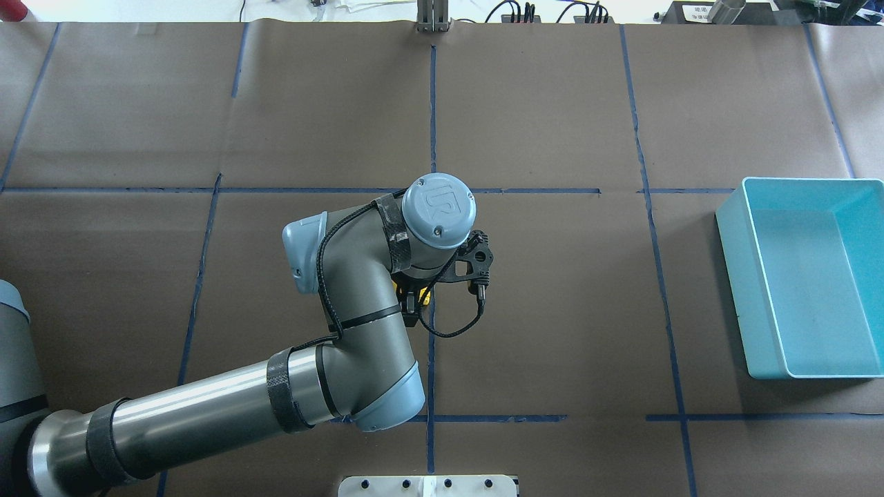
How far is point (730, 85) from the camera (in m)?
0.987
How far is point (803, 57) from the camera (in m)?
1.024
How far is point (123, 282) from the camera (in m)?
0.827
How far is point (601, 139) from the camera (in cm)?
94.2
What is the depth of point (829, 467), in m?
0.739
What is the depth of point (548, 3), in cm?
120.1
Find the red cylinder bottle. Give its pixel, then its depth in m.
(10, 10), 1.141 m
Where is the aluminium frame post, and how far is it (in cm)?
(425, 12), 98.7 cm
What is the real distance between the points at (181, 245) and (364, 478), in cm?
51.1
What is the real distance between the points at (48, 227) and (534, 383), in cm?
89.3
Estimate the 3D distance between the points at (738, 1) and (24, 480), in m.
1.423
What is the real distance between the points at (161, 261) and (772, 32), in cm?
130.8
